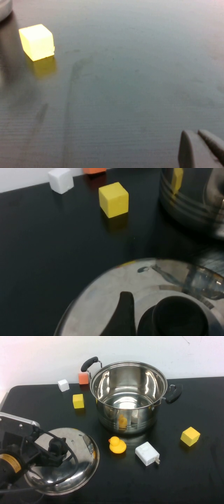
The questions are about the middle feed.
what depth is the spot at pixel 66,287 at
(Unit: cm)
26.3 cm
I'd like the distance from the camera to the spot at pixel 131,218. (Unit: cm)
35.3 cm
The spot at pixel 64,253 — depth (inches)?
12.0 in
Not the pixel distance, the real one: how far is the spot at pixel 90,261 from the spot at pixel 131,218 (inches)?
4.4 in
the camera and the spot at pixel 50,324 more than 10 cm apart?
Yes
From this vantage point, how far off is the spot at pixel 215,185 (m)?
0.247 m
